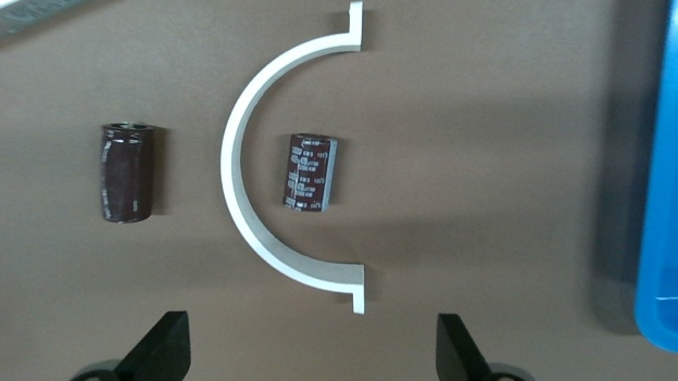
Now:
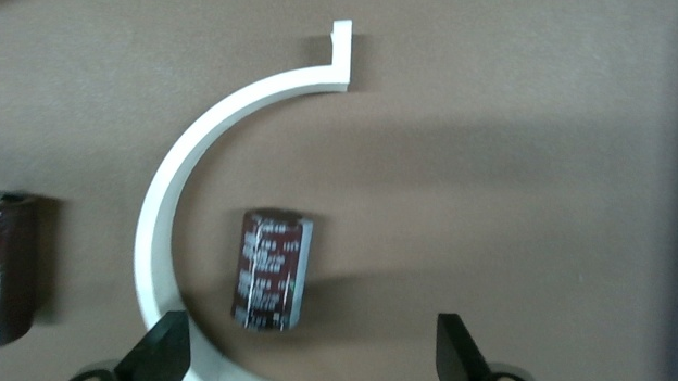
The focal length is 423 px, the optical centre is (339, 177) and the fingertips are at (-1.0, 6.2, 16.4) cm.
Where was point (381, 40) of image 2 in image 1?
[385, 14]
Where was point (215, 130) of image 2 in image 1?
[270, 80]
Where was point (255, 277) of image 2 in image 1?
[299, 175]
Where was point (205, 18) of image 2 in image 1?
[262, 1]
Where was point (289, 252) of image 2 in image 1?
[321, 159]
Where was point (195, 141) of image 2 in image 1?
[259, 86]
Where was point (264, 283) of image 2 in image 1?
[305, 180]
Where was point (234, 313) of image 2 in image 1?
[285, 200]
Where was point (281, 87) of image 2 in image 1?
[314, 49]
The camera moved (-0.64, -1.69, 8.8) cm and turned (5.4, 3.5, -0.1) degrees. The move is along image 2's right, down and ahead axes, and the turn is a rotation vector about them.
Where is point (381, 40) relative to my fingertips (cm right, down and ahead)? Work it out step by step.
In image 1: (385, 14)
Lens distortion: small
Corrected for the turn = (385, 14) rotated by (-5.4, -3.5, 0.1) degrees = (358, 59)
Disparity in x = 358 - 381 = -23 px
Pixels from centre = 358 - 339 = 19 px
Depth = (focal length * move right - pixels from centre * move ahead) / disparity = (423 * (-0.64) - 19 * 8.8) / (-23) = (-270.72 - 167.2) / (-23) = -437.92 / (-23) = 19.0 cm
Right of the camera = (x - centre x) * depth / focal length = (381 - 339) * 19.0 / 423 = 1.9 cm
Down from the camera = (y - centre y) * depth / focal length = (40 - 177) * 19.0 / 423 = -6.2 cm
Offset = (right, down, depth) - fingertips = (1.9, -6.2, 19.0) - (-1.0, 6.2, 16.4) = (2.9, -12.4, 2.6) cm
If I closed now, would that point be between the fingertips? no
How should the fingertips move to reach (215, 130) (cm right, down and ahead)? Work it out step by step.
In image 1: (270, 80)
Lens distortion: small
Corrected for the turn = (270, 80) rotated by (-5.4, -3.5, 0.1) degrees = (245, 120)
Disparity in x = 245 - 215 = 30 px
Pixels from centre = 245 - 339 = -94 px
Depth = (focal length * move right - pixels from centre * move ahead) / disparity = (423 * (-0.64) - (-94) * 8.8) / 30 = (-270.72 - (-827.2)) / 30 = 556.48 / 30 = 18.5 cm
Right of the camera = (x - centre x) * depth / focal length = (215 - 339) * 18.5 / 423 = -5.4 cm
Down from the camera = (y - centre y) * depth / focal length = (130 - 177) * 18.5 / 423 = -2.1 cm
Offset = (right, down, depth) - fingertips = (-5.4, -2.1, 18.5) - (-1.0, 6.2, 16.4) = (-4.4, -8.3, 2.1) cm
If I closed now, would that point be between the fingertips? no
